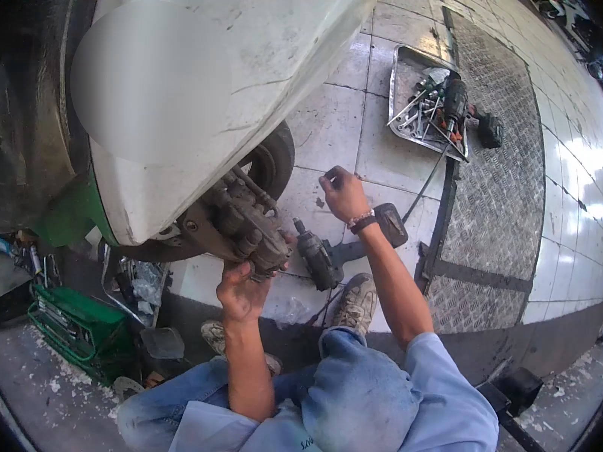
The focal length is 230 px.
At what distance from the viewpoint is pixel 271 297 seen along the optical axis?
25.28 inches

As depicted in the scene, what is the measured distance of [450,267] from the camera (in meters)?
0.619

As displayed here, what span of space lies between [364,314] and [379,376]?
1.324ft

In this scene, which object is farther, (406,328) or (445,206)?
(445,206)

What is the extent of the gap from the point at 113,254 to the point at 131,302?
0.605ft

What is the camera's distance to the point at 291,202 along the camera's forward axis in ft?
2.105

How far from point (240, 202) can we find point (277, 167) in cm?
22.2

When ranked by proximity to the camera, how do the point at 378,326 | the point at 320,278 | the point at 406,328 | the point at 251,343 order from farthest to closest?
the point at 378,326
the point at 320,278
the point at 406,328
the point at 251,343

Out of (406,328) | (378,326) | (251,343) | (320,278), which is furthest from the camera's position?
(378,326)

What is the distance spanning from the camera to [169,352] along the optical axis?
0.646 m

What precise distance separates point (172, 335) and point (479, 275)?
108.1 centimetres

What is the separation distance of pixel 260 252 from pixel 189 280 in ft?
1.764

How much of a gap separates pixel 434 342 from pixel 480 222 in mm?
523

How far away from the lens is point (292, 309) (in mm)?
616

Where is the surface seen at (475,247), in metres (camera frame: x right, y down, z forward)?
(0.581, 0.074, 0.614)

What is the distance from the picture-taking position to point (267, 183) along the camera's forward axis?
49.8 centimetres

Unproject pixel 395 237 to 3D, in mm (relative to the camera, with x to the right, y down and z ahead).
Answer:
(238, 29, 557)

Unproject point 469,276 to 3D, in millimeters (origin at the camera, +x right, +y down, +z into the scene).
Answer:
(567, 173, 619)

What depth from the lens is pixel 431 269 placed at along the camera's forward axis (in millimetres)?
620

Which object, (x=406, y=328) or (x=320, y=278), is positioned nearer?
(x=406, y=328)

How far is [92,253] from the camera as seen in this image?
65.1 centimetres

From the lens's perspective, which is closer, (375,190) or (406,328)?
(406,328)

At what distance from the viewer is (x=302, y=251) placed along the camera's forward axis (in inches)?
22.81
